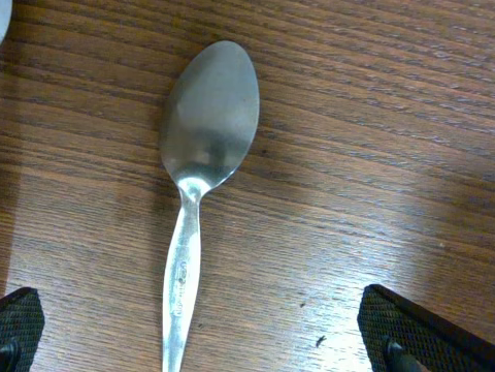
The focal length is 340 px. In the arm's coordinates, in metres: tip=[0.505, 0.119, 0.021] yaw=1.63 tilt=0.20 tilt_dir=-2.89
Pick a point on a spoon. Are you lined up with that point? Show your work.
Spoon: at (212, 106)
Where the gripper would land: (202, 272)
Error right in the image ≈ 0.002 m
Error up in the image ≈ 0.055 m
Image right, in the arm's axes = (cos(yaw), sin(yaw)) = (cos(1.63), sin(1.63)) = (-0.059, 0.998)
Image up, in the arm's axes = (-sin(yaw), cos(yaw)) = (-0.998, -0.059)
Move = error right * image right + error up * image up = 0.002 * (-0.059, 0.998) + 0.055 * (-0.998, -0.059) = (-0.055, -0.001) m
Target = tip + move = (0.505, 0.119) + (-0.055, -0.001) = (0.450, 0.118) m
Distance to move = sqrt((-0.055)^2 + (-0.001)^2) = 0.055 m
Lined up (within 0.02 m)? 0.055 >= 0.02, so no
